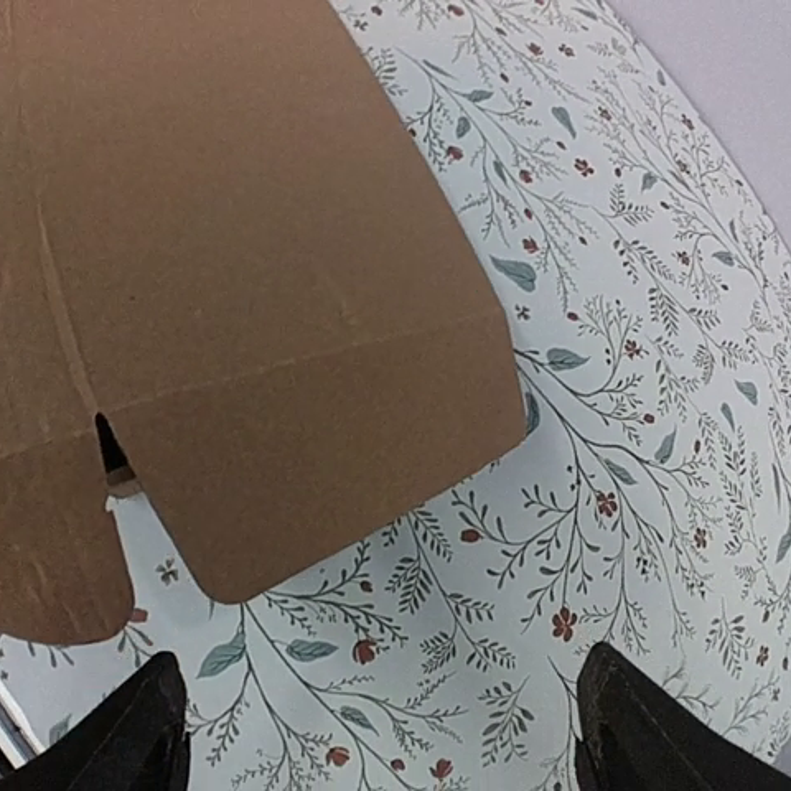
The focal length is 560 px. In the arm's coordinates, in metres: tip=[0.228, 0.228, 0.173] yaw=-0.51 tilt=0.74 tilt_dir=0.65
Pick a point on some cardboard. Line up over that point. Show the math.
Cardboard: at (162, 218)
Going straight down, the gripper lands at: (258, 589)
Gap right in the image: about -0.047 m
Gap up in the image: about 0.115 m
Image right, in the arm's axes = (cos(yaw), sin(yaw)) = (cos(-0.51), sin(-0.51)) = (0.873, -0.488)
Image up, in the arm's axes = (-sin(yaw), cos(yaw)) = (0.488, 0.873)
Move = gap right * image right + gap up * image up = -0.047 * (0.873, -0.488) + 0.115 * (0.488, 0.873) = (0.015, 0.123) m
New position = tip + move = (0.228, 0.228) + (0.015, 0.123) = (0.243, 0.351) m
Length of the move = sqrt(0.015^2 + 0.123^2) = 0.124 m
Lined up to begin with (within 0.02 m)? 0.124 >= 0.02, so no
